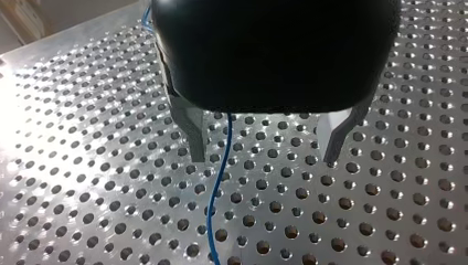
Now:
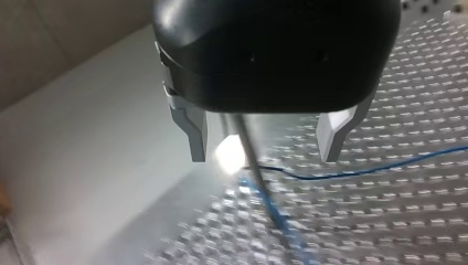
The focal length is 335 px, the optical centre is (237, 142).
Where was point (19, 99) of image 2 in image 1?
out of view
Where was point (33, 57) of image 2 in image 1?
out of view
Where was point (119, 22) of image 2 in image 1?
out of view
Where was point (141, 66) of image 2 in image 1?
out of view
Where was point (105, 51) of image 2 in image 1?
out of view
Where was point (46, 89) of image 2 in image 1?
out of view
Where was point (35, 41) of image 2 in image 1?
out of view
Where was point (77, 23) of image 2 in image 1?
out of view
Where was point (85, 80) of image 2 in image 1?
out of view
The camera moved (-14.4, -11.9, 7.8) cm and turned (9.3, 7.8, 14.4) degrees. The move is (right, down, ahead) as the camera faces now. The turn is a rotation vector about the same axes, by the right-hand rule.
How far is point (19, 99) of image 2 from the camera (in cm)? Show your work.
Same point in image 1: out of view, so can't triangulate
Estimated depth ≈ 208.6 cm
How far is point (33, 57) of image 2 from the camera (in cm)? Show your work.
Same point in image 1: out of view, so can't triangulate
Estimated depth ≈ 203.5 cm
